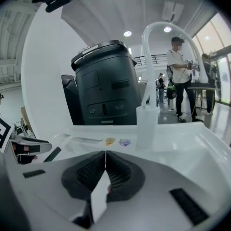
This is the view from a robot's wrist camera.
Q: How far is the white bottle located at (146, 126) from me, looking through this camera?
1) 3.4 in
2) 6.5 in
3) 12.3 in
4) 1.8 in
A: 2)
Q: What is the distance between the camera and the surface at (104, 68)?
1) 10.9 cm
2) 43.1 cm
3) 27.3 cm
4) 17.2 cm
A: 2)
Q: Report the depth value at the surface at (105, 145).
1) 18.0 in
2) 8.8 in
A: 2)
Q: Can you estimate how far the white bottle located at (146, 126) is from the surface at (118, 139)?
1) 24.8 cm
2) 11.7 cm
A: 2)
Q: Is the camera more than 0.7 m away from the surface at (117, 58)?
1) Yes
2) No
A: 2)
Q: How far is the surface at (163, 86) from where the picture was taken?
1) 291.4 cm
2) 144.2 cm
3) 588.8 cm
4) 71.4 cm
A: 1)
